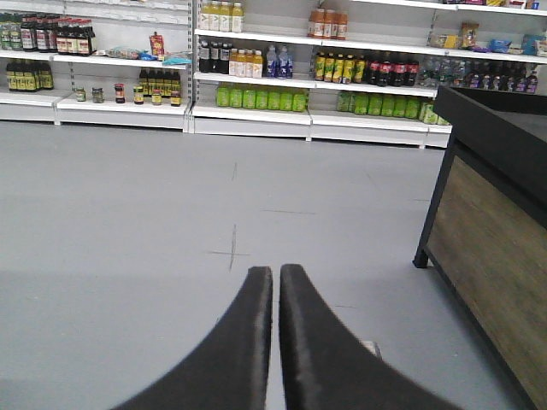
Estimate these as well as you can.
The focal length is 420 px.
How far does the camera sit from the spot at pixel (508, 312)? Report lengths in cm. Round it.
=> Roughly 122 centimeters from the viewpoint.
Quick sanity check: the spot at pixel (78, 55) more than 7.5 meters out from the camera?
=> no
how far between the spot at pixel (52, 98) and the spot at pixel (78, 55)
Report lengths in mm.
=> 388 millimeters or so.
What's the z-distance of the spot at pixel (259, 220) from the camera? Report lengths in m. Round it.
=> Approximately 2.09 meters.
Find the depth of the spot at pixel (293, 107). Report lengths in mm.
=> The depth is 3335 millimeters.
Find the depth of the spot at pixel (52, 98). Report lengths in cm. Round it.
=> 314 centimeters.
